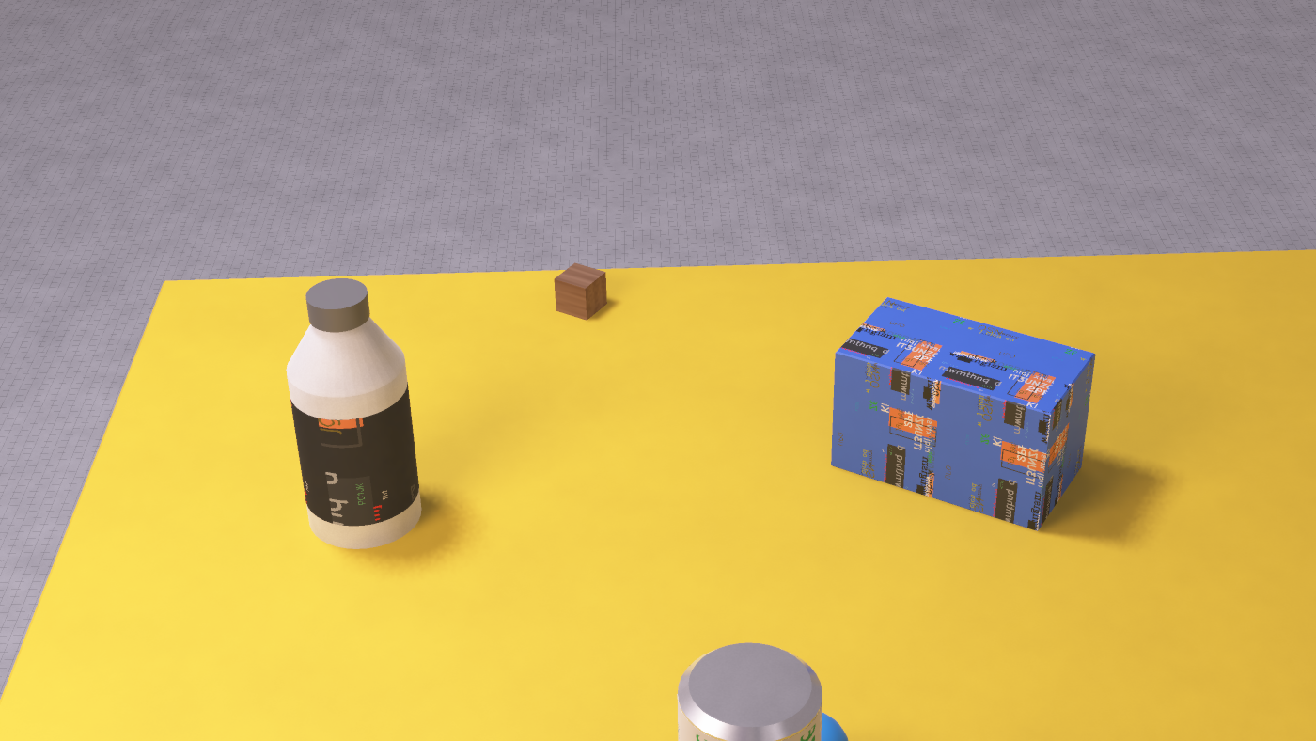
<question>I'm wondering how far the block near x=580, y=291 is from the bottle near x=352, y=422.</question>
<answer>About 25.2 cm.</answer>
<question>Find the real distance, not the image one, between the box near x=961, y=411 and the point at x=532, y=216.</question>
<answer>approx 167.6 cm</answer>
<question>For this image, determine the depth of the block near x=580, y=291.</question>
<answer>115.5 cm.</answer>
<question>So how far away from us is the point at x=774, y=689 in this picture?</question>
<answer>I'd estimate 69.1 cm.</answer>
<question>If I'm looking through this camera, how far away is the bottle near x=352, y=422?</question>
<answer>Looks like 93.7 cm.</answer>
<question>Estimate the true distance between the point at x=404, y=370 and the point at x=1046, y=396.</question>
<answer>roughly 32.2 cm</answer>
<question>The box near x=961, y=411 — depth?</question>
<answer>That's 96.8 cm.</answer>
